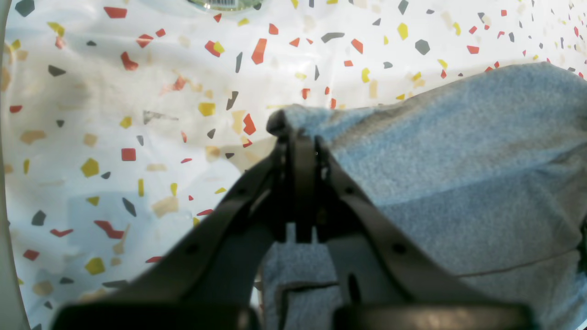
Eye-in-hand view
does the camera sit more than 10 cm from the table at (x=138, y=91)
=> Yes
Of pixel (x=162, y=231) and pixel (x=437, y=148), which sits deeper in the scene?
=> Pixel (x=437, y=148)
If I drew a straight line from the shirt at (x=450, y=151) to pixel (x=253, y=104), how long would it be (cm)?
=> 18.2 cm
